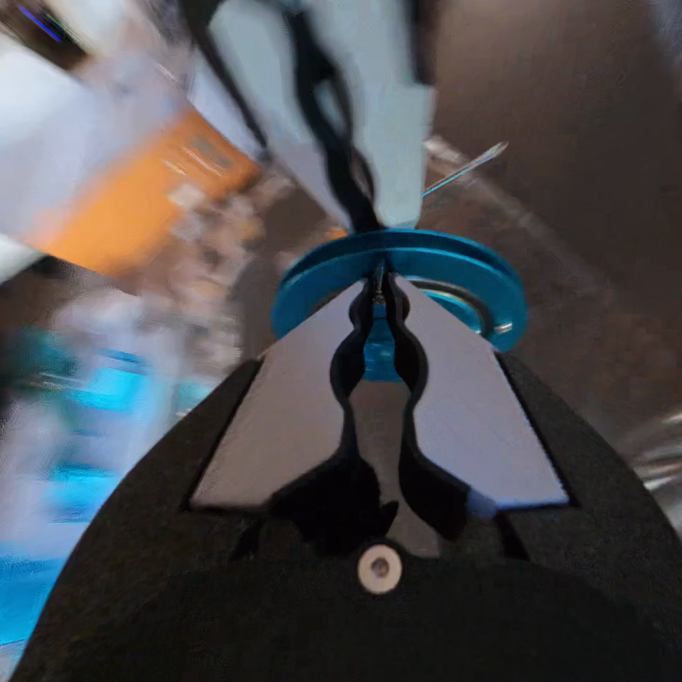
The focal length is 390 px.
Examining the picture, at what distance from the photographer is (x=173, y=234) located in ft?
1.572

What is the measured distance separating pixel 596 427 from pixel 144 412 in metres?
0.385

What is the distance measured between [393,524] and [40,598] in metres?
0.357

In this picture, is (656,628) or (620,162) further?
(620,162)

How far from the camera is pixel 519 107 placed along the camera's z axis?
0.865ft

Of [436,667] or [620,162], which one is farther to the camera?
[620,162]

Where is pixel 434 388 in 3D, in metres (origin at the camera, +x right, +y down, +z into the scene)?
(0.021, 0.010, 0.085)

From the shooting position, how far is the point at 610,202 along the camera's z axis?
0.682 ft

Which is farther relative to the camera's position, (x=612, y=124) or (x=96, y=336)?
(x=96, y=336)

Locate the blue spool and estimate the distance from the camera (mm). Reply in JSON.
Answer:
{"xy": [445, 251], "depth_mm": 135}

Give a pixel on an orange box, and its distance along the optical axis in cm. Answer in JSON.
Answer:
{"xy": [146, 192], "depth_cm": 44.2}

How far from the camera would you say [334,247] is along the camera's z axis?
5.81 inches

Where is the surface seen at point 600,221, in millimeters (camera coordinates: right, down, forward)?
(152, -70, 208)

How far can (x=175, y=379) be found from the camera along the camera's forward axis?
0.397 meters

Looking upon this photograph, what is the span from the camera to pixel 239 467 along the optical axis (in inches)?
2.87

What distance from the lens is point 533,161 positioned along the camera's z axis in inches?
9.61

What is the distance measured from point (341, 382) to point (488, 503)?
0.042m

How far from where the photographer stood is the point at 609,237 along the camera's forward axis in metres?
0.203
